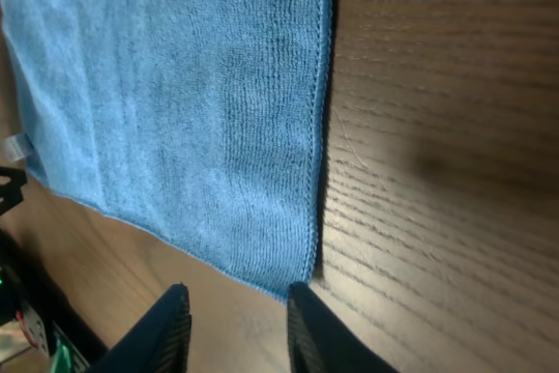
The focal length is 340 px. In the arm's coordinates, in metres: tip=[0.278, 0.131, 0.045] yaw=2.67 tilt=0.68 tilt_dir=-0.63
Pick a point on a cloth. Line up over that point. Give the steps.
Cloth: pixel (171, 86)
Where the gripper would land: (324, 234)
Error right in the image ≈ -0.087 m
Error up in the image ≈ 0.057 m
Image right, in the arm's axes = (cos(yaw), sin(yaw)) = (cos(2.67), sin(2.67)) = (-0.891, 0.454)
Image up, in the arm's axes = (-sin(yaw), cos(yaw)) = (-0.454, -0.891)
Move = error right × image right + error up × image up = -0.087 × (-0.891, 0.454) + 0.057 × (-0.454, -0.891) = (0.052, -0.090) m
Goal = tip + move = (0.278, 0.131) + (0.052, -0.090) = (0.330, 0.041) m
Length of the move = √(0.052² + (-0.090)²) = 0.104 m
Already lined up (within 0.02 m)? 0.104 ≥ 0.02, so no
